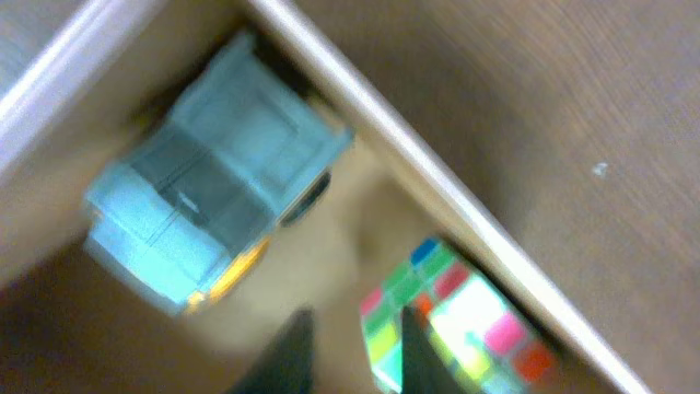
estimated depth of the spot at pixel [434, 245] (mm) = 177
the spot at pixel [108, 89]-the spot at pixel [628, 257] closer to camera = spot at pixel [108, 89]
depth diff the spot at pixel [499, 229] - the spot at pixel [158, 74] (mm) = 85
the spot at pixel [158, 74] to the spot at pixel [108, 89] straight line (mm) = 18
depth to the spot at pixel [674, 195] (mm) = 199
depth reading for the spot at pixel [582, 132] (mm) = 189
